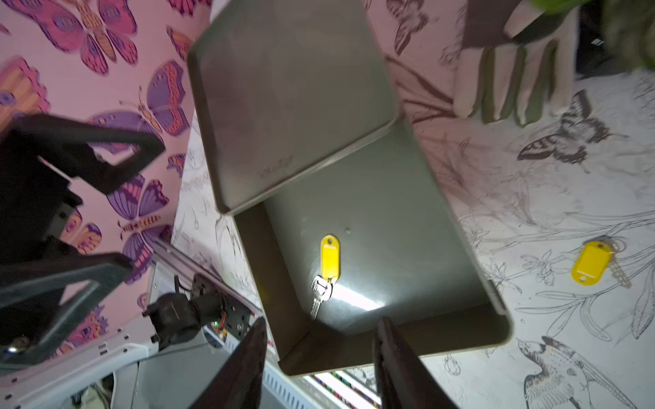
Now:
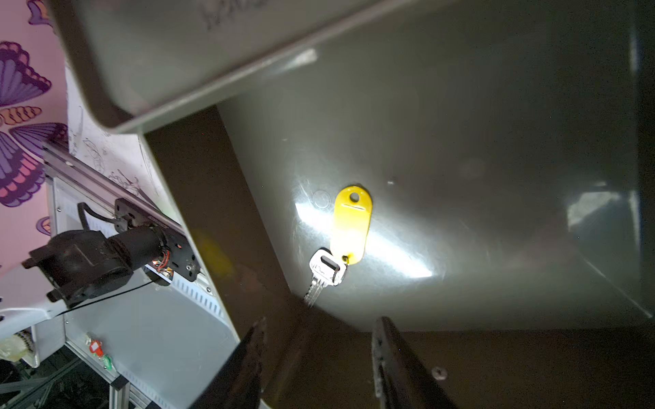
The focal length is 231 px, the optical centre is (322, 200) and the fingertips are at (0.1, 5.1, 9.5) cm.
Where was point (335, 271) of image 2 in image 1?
[325, 289]
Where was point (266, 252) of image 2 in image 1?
[287, 282]
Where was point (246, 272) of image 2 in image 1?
[277, 299]
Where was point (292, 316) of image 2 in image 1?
[304, 327]
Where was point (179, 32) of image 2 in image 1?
[254, 176]
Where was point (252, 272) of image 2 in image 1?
[280, 299]
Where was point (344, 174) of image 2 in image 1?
[324, 230]
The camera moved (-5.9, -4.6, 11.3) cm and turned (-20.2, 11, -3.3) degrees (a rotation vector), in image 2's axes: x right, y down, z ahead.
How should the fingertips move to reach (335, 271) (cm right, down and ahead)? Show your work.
In image 1: (325, 289)
Lens distortion: small
With the camera's turn undone = (325, 289) rotated by (20.2, -11, 3.3) degrees = (278, 203)
Disparity in y = 203 − 271 = -68 px
Pixels from centre = 203 − 200 = 3 px
Depth = (focal length × move down − pixels from centre × move ahead) ÷ disparity = (231 × (-4.6) − 3 × 11.3) ÷ (-68) = (-1062.6 − 33.9) ÷ (-68) = -1096.5 ÷ (-68) = 16.1 cm
Right of the camera ≈ 0.9 cm
Down from the camera ≈ 4.6 cm
Offset = (right, down, depth) − fingertips = (0.9, 4.6, 16.1) − (0.1, 5.1, 9.5) = (0.8, -0.5, 6.6) cm
If I closed now, would that point be between the fingertips? no
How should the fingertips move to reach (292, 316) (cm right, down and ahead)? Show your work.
In image 1: (304, 327)
Lens distortion: small
With the camera's turn undone = (304, 327) rotated by (20.2, -11, 3.3) degrees = (258, 235)
Disparity in y = 235 − 316 = -81 px
Pixels from centre = 235 − 200 = 35 px
Depth = (focal length × move down − pixels from centre × move ahead) ÷ disparity = (231 × (-4.6) − 35 × 11.3) ÷ (-81) = (-1062.6 − 395.5) ÷ (-81) = -1458.1 ÷ (-81) = 18.0 cm
Right of the camera ≈ -2.3 cm
Down from the camera ≈ 8.4 cm
Offset = (right, down, depth) − fingertips = (-2.3, 8.4, 18.0) − (0.1, 5.1, 9.5) = (-2.4, 3.3, 8.5) cm
If I closed now, would that point be between the fingertips? no
